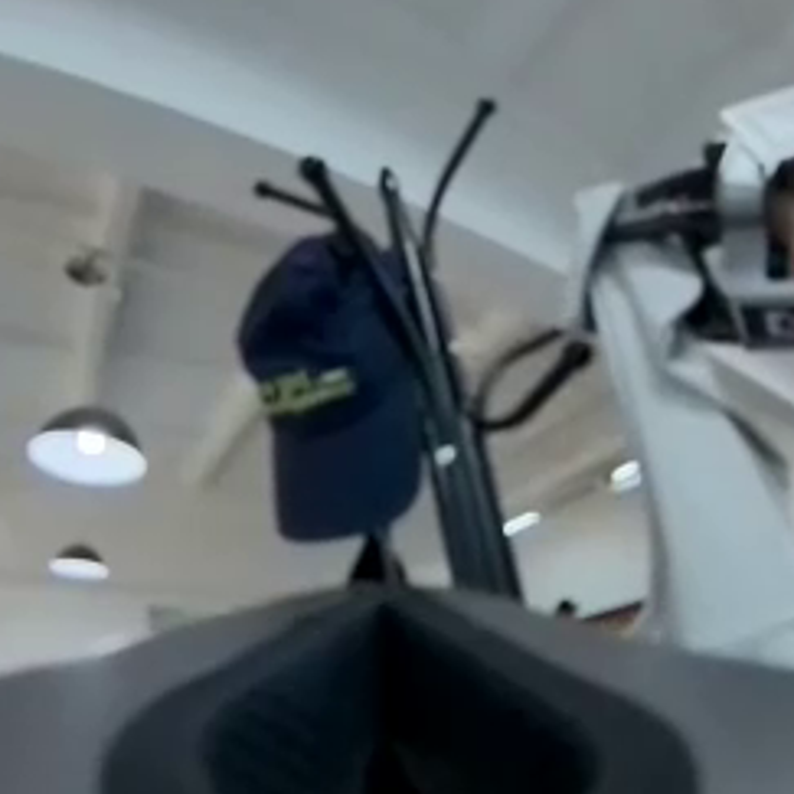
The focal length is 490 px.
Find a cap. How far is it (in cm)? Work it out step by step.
Pixel: (325, 357)
Edge pixels: (302, 244), (365, 534)
Apparent size = √((365 − 302)² + (534 − 244)²) = 297 px
Real size ≈ 22.5 cm
Distance = focal length × real size ÷ apparent size = 490 × 22.5 ÷ 297 = 37.1 cm
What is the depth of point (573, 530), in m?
6.004
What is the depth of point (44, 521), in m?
4.385
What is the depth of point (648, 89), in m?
2.544
